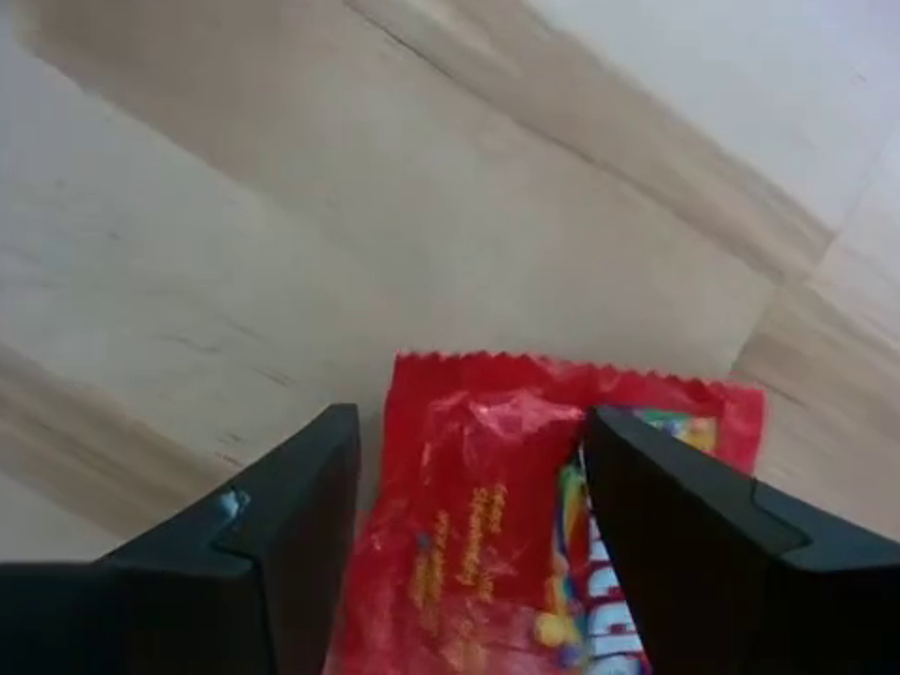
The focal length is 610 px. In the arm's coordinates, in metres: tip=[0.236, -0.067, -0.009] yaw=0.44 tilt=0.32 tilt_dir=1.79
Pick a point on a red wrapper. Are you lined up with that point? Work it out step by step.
Red wrapper: at (454, 569)
Going straight down, the gripper lands at: (489, 437)
Offset right in the picture ~ -0.007 m
Offset up in the picture ~ -0.021 m
Picture right, in the arm's axes = (cos(yaw), sin(yaw)) = (cos(0.44), sin(0.44)) = (0.905, 0.426)
Picture up, in the arm's axes = (-sin(yaw), cos(yaw)) = (-0.426, 0.905)
Move = offset right * picture right + offset up * picture up = -0.007 * (0.905, 0.426) + (-0.021) * (-0.426, 0.905) = (0.003, -0.022) m
Goal = tip + move = (0.236, -0.067) + (0.003, -0.022) = (0.239, -0.089) m
Length of the move = sqrt(0.003**2 + (-0.022)**2) = 0.022 m
Lined up (within 0.02 m)? 0.022 >= 0.02, so no
